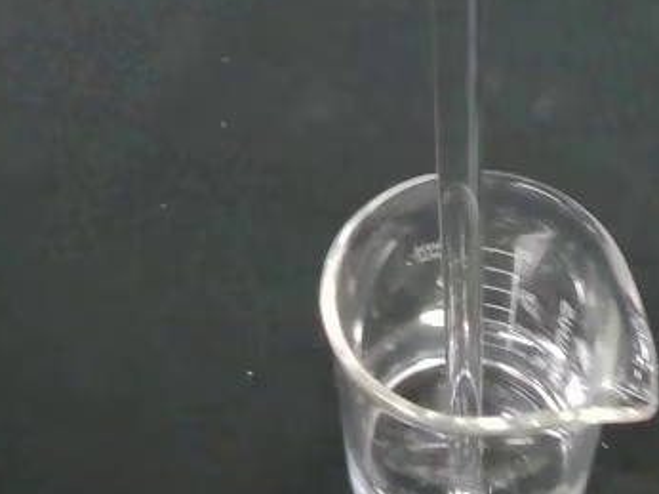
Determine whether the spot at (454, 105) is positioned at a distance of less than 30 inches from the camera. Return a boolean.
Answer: true
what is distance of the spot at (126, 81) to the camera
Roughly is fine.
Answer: 17 inches
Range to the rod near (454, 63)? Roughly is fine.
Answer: 16 inches
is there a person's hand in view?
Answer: no, no hand in view
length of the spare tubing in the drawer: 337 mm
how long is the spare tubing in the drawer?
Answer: 337 mm
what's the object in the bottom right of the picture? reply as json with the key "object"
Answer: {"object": "glass beaker"}
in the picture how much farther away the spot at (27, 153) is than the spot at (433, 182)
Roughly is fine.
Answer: 5 inches
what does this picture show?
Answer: a clear glass beaker with a spout and white markings on a dark surface, with a clear glass rod standing in it.
